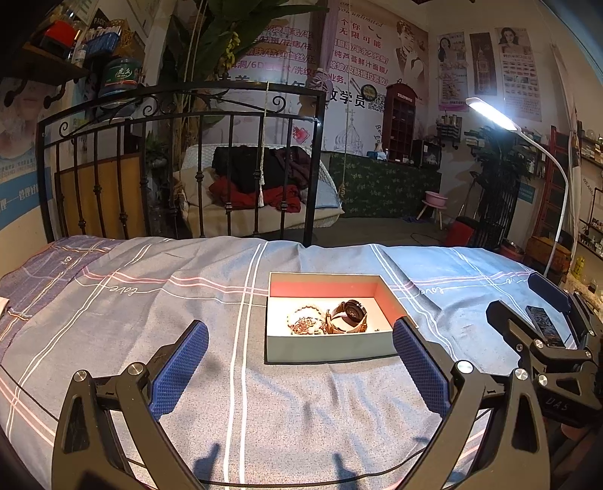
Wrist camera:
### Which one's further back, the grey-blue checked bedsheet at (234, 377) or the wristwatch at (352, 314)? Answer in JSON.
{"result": "wristwatch"}

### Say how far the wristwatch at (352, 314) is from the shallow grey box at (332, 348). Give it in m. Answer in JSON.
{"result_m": 0.10}

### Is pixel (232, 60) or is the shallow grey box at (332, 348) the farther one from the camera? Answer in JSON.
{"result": "pixel (232, 60)"}

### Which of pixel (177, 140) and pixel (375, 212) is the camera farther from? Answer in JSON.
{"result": "pixel (375, 212)"}

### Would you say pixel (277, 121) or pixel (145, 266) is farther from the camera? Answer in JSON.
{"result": "pixel (277, 121)"}

